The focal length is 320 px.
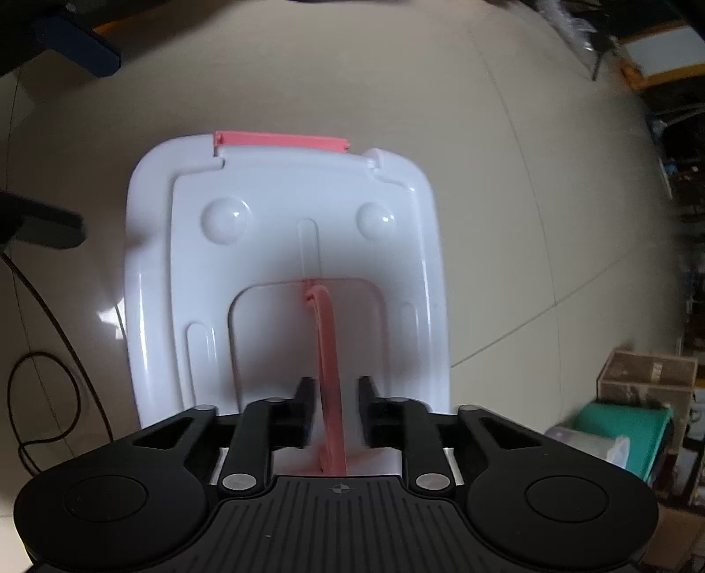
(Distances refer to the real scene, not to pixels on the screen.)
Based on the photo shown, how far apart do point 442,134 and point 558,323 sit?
40.2cm

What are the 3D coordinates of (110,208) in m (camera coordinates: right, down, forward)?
(-0.210, -0.092, 0.243)

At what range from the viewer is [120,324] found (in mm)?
253

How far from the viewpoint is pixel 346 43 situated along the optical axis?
32.7cm

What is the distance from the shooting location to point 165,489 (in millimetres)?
49

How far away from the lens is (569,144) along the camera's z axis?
552 mm

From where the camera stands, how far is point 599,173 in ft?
2.06

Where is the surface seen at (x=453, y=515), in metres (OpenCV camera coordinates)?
(0.019, 0.034, 0.044)

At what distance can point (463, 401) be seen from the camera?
420 millimetres

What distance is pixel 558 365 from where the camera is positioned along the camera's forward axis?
528 mm

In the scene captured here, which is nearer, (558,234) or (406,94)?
(406,94)

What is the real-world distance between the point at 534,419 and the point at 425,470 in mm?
592

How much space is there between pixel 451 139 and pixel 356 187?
12.31 inches

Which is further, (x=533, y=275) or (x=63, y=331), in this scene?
(x=533, y=275)

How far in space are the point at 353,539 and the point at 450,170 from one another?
1.447 ft

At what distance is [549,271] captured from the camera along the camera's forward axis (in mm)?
497

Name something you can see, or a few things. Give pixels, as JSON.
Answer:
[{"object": "black cable", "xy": [43, 357]}]

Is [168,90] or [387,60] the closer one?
[168,90]
